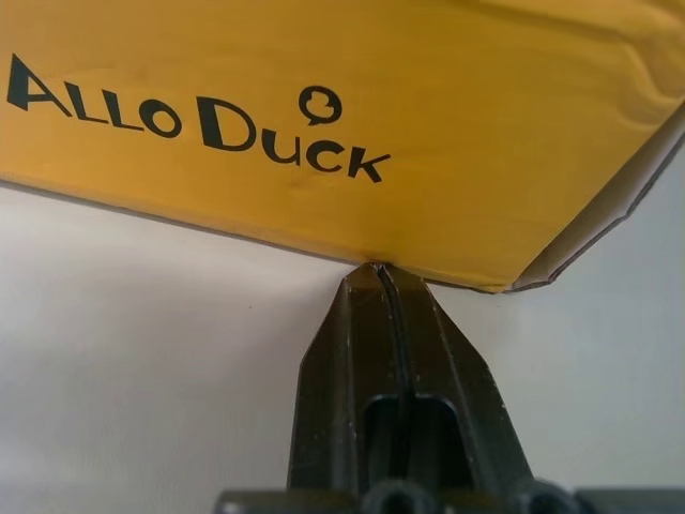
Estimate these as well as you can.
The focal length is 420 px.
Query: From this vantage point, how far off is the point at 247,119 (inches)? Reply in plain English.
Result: Relative to the camera, the point at 247,119 sits at a depth of 2.7 in.
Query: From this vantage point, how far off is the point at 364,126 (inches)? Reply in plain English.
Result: Relative to the camera, the point at 364,126 sits at a depth of 2.6 in.
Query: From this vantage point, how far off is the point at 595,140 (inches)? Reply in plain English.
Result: Relative to the camera, the point at 595,140 sits at a depth of 2.5 in.
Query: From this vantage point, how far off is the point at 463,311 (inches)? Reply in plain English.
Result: Relative to the camera, the point at 463,311 sits at a depth of 4.0 in.
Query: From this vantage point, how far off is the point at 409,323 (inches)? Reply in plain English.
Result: Relative to the camera, the point at 409,323 sits at a depth of 2.8 in.
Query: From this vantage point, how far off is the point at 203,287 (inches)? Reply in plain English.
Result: Relative to the camera, the point at 203,287 sits at a depth of 3.9 in.
